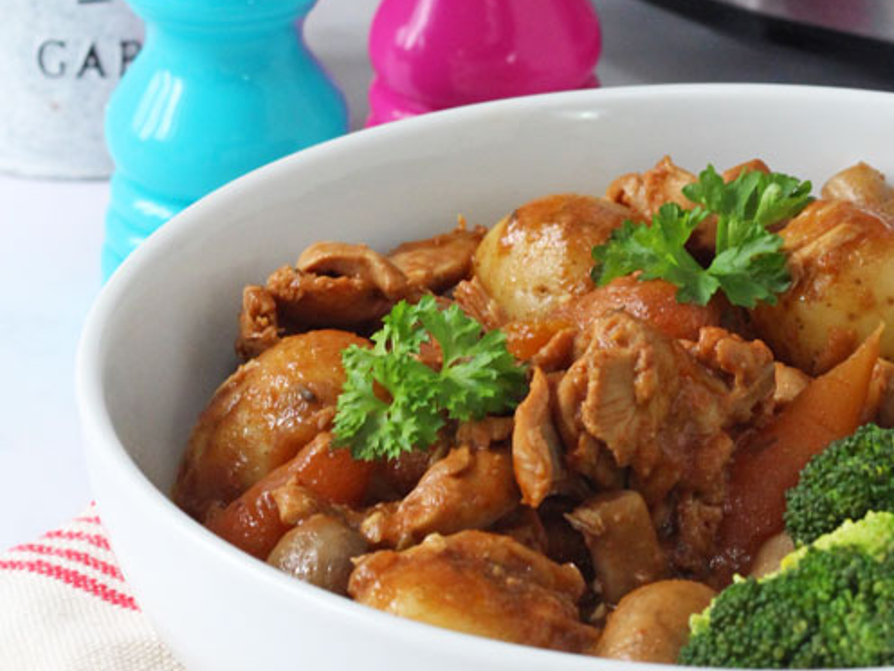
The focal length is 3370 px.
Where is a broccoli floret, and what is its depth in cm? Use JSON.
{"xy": [867, 605], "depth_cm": 52.0}
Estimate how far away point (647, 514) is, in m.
0.567
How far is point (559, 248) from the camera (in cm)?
62.5
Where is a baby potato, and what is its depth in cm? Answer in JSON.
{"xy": [478, 588], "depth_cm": 53.2}
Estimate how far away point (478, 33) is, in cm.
74.8
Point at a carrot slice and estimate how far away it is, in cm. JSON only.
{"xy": [792, 453], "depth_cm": 59.0}
